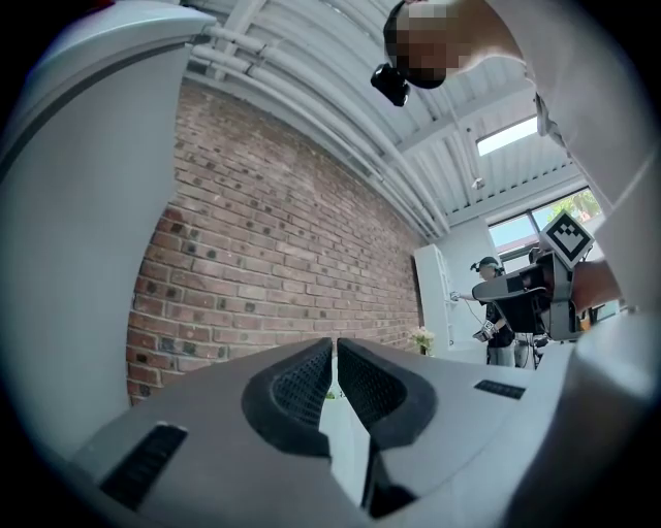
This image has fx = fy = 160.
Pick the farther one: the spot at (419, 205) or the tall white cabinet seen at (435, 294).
spot at (419, 205)
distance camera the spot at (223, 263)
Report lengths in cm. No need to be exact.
54
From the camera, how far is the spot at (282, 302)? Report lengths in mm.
658
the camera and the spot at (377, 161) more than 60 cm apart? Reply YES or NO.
YES
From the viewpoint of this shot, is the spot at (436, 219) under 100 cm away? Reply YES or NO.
NO
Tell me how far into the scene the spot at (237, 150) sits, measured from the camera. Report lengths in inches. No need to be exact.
27
